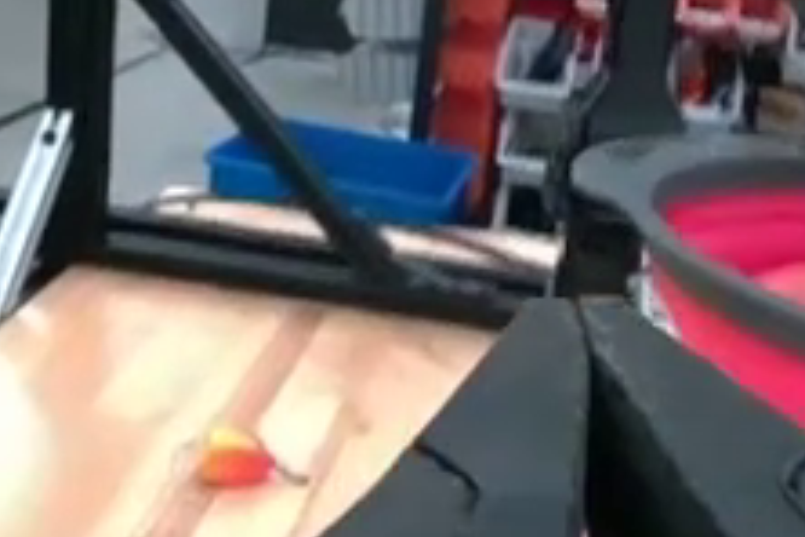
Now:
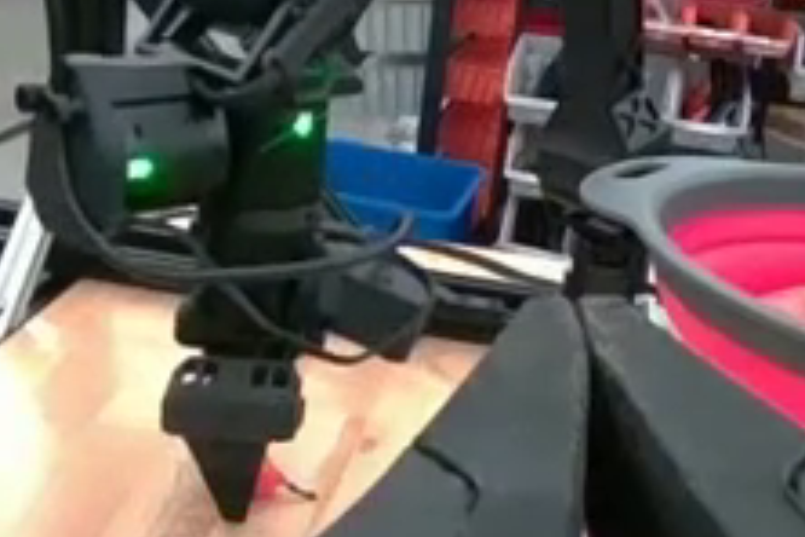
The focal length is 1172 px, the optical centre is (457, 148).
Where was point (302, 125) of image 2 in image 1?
moved
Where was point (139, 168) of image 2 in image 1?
moved
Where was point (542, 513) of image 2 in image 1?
on the gripper
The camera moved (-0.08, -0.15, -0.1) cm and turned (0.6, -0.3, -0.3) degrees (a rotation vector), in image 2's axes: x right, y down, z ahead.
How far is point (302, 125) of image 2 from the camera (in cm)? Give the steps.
Match in image 1: it moved, so can't triangulate
Estimated depth ≈ 50.9 cm
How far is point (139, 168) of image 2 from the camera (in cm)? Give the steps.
Match in image 1: it moved, so can't triangulate
Estimated depth ≈ 45.5 cm
